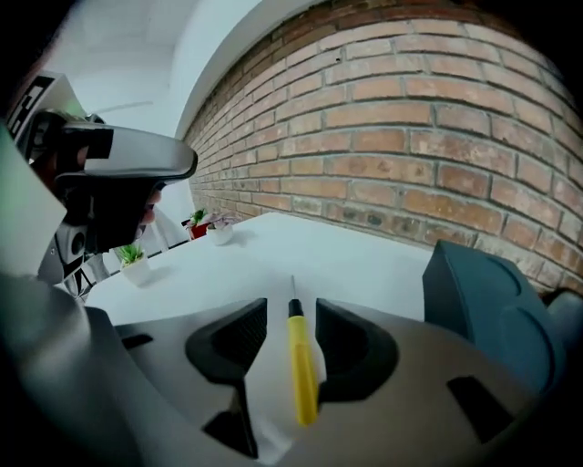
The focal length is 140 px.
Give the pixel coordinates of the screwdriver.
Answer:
(301, 365)

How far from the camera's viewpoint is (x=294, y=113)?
313 mm

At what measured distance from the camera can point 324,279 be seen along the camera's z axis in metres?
0.189

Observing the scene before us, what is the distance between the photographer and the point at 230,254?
0.830 ft

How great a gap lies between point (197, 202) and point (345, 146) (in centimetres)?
162.7

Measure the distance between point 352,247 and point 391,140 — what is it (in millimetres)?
228

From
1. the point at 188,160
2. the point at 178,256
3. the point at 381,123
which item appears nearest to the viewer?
the point at 188,160

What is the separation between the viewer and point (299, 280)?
0.623 ft

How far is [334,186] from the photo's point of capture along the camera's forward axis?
323 mm

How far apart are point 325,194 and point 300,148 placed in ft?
0.490

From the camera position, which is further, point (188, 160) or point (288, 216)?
point (288, 216)

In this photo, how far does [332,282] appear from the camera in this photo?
183 mm

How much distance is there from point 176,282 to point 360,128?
1.489 ft

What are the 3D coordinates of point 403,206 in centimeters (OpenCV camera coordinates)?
(22.7, -5.2, 23.5)

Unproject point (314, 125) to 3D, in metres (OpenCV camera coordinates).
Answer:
(0.057, -0.269, 0.294)

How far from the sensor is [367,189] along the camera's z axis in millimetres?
273

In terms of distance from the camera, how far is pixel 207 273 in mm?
204

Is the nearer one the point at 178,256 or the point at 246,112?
the point at 178,256
